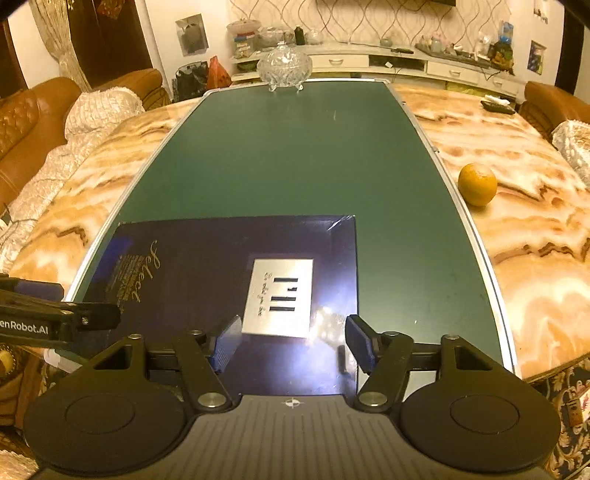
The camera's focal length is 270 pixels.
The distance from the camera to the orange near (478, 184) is 12.5 inches.
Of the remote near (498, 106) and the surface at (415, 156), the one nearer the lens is the surface at (415, 156).
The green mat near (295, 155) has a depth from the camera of 17.7 inches.
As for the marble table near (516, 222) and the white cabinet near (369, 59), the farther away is the white cabinet.
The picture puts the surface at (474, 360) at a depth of 2.7 inches.
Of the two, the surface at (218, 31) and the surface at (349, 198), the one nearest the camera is the surface at (349, 198).
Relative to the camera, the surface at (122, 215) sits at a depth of 16.1 inches.
